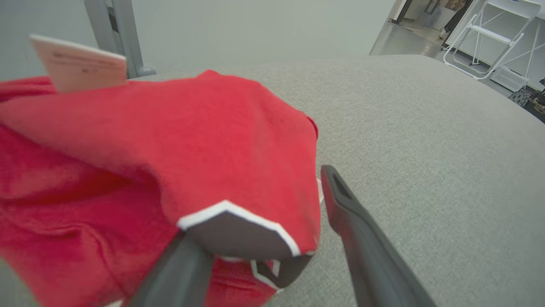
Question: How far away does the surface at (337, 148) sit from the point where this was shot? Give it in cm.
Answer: 21.0cm.

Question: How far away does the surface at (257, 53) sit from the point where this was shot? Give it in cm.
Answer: 55.4cm.

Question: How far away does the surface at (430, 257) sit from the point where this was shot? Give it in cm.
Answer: 15.1cm.

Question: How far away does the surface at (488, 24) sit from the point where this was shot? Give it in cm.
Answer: 217.0cm.

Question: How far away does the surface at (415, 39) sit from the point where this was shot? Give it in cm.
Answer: 283.7cm.

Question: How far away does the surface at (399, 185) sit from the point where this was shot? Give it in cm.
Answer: 19.3cm.

